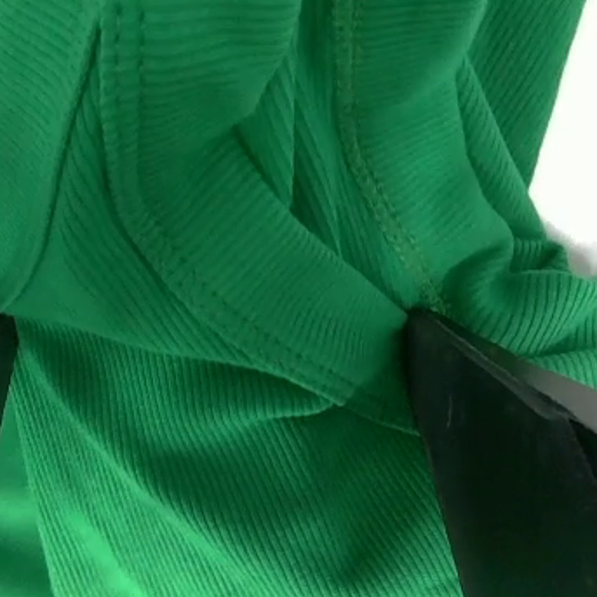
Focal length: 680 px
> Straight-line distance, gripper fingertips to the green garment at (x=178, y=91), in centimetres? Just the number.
6.7
